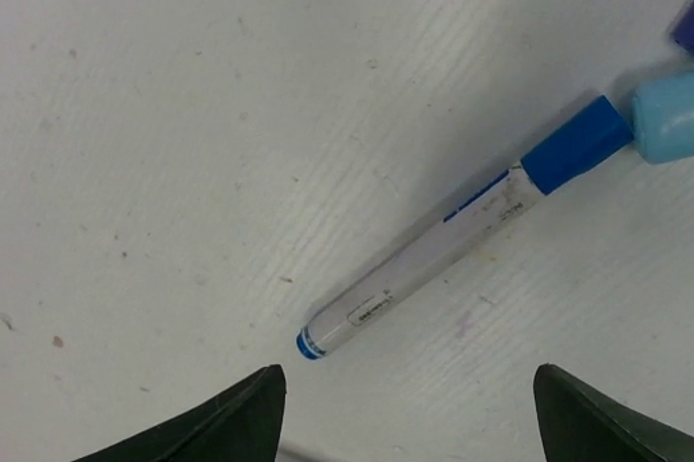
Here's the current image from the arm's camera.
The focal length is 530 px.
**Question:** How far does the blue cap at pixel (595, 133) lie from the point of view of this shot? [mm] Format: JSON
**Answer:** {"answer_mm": 157}

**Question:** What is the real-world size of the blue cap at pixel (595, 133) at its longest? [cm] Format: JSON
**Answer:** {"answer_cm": 3.1}

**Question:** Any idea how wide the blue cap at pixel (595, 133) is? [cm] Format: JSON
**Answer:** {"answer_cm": 1.6}

